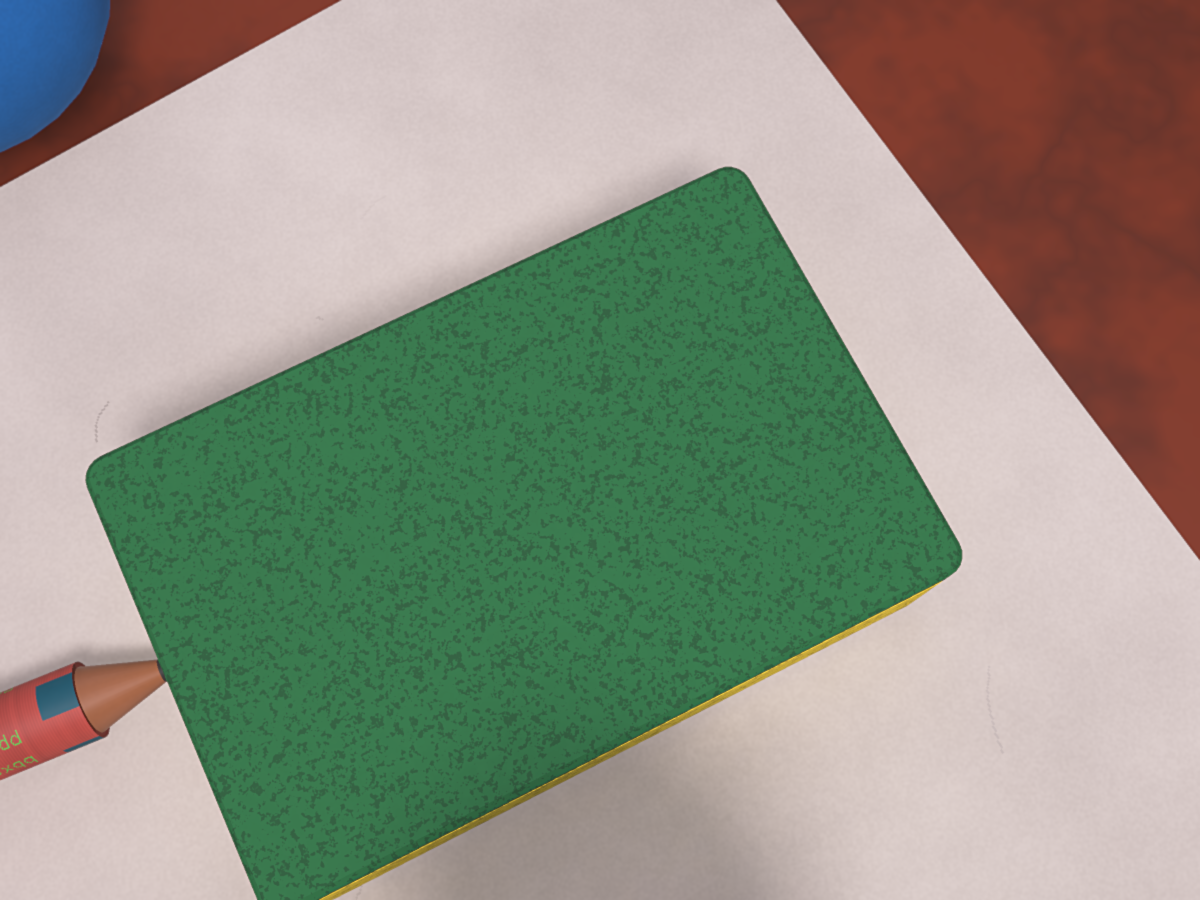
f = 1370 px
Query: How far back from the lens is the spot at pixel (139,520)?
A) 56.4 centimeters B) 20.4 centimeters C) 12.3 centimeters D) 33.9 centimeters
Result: B)
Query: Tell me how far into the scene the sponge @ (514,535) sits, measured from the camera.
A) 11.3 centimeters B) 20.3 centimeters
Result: B)
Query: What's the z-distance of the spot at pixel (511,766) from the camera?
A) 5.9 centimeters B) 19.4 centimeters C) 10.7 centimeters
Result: B)
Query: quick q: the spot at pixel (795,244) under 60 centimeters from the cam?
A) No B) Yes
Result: B)
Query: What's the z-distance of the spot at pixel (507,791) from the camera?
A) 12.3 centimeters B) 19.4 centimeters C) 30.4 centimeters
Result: B)
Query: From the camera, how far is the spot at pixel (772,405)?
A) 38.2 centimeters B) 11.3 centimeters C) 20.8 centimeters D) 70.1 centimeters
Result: C)
